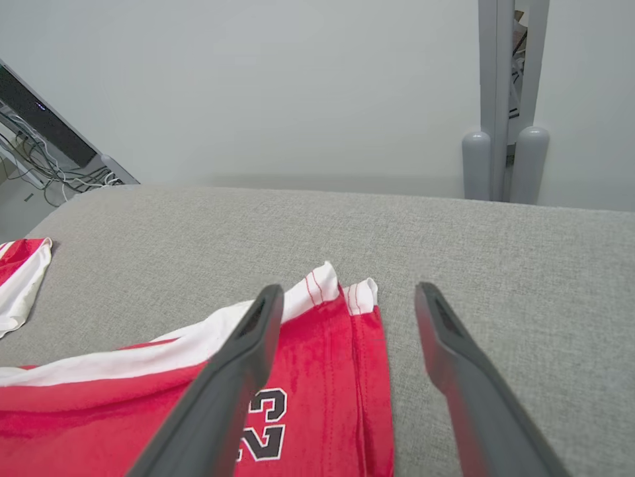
Estimate the true distance between the surface at (281, 86) and the surface at (108, 126). Answer in a sentence.

The direct distance between the surface at (281, 86) and the surface at (108, 126) works out to 54.9 centimeters.

Give me the depth of the surface at (281, 86). Answer in a sentence.

By my estimate, the surface at (281, 86) is 51.2 centimeters from the camera.

Less than 30 centimeters between the lens and the surface at (297, 378)? True or false?

true

Guess how far the surface at (440, 50) is from the lens. Answer in a sentence.

The range from the camera to the surface at (440, 50) is 36.9 centimeters.

Depth-wise, which is further back, the surface at (314, 419) or the surface at (49, 197)? Answer in a sentence.

Depth comparison of the surface at (314, 419) and the surface at (49, 197): the farther is the surface at (49, 197).

Camera-to-surface at (108, 126) range? Answer in a sentence.

Relative to the camera, the surface at (108, 126) sits at a depth of 82.1 centimeters.

Distance of the surface at (618, 35) from the lens? Answer in a sentence.

The z-distance from the camera to the surface at (618, 35) is 28.3 centimeters.

Distance between the surface at (49, 197) and the surface at (297, 378) please
Answer in a sentence.

Measured point to point, the surface at (49, 197) and the surface at (297, 378) are 181.9 centimeters apart.

